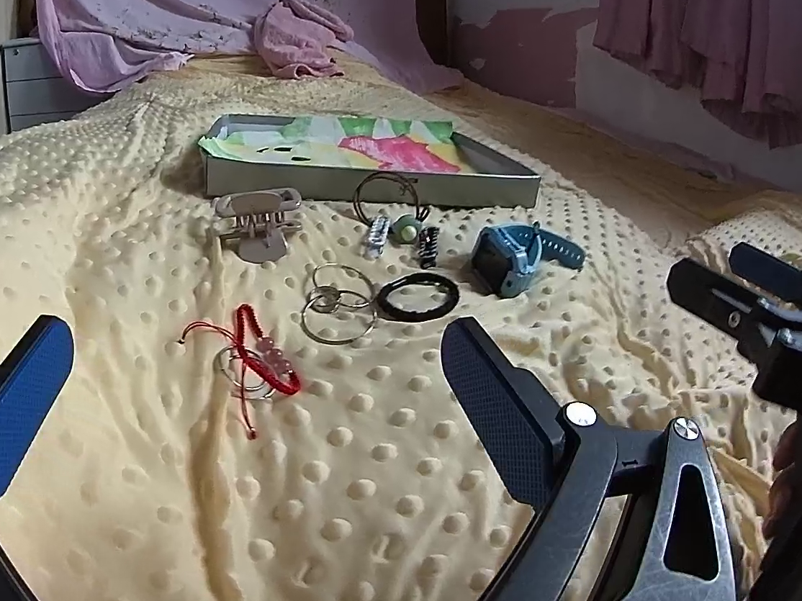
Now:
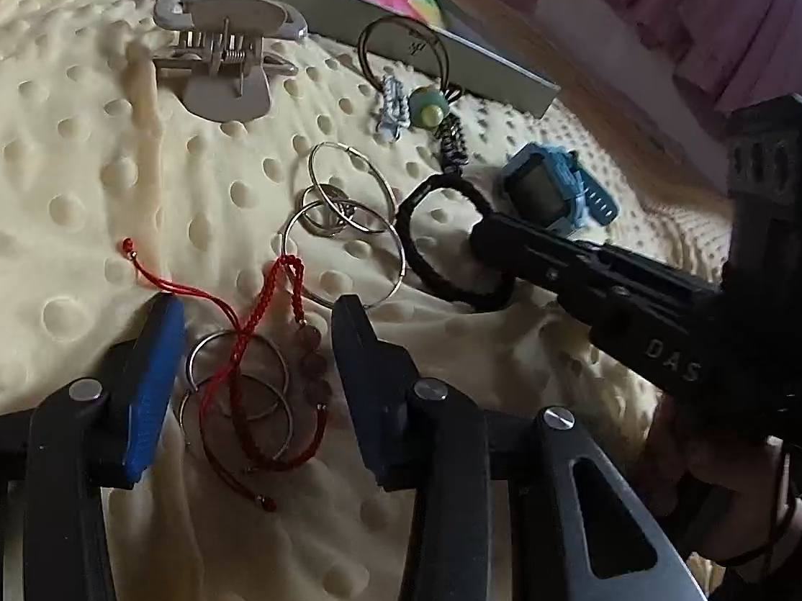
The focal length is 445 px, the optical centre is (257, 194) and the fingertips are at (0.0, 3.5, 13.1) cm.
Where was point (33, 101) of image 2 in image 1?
[157, 261]
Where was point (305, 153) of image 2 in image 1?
[312, 272]
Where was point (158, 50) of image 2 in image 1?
[223, 230]
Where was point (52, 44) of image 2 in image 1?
[162, 233]
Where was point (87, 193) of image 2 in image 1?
[187, 298]
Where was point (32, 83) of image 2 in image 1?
[155, 253]
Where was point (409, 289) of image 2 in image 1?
[376, 331]
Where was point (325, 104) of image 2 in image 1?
[327, 243]
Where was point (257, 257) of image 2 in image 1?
[281, 322]
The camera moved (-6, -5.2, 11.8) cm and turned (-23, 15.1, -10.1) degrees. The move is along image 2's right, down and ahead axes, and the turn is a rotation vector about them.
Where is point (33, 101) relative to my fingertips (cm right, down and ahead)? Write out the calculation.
Match in image 1: (157, 261)
Lens distortion: too large to triangulate
Estimated depth ≈ 12.7 cm
Right of the camera ≈ -7.2 cm
Down from the camera ≈ -3.0 cm
Offset = (right, down, depth) - fingertips = (-7.2, -3.0, 12.7) - (0.0, 3.5, 13.1) = (-7.2, -6.5, -0.4) cm
Between the fingers? no
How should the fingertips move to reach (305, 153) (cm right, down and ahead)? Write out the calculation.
Match in image 1: (312, 272)
Lens distortion: small
With the camera's turn undone = (312, 272) rotated by (23, -15.1, 10.1) degrees = (194, 89)
Disparity in x = 194 - 305 = -111 px
Pixels from centre = 194 - 257 = -63 px
Depth = (focal length * move right - pixels from centre * move ahead) / disparity = (445 * (-6) - (-63) * 11.8) / (-111) = (-2670 - (-743.4)) / (-111) = -1926.6 / (-111) = 17.4 cm
Right of the camera = (x - centre x) * depth / focal length = (305 - 257) * 17.4 / 445 = 1.9 cm
Down from the camera = (y - centre y) * depth / focal length = (153 - 194) * 17.4 / 445 = -1.6 cm
Offset = (right, down, depth) - fingertips = (1.9, -1.6, 17.4) - (0.0, 3.5, 13.1) = (1.9, -5.1, 4.3) cm
Between the fingers? no
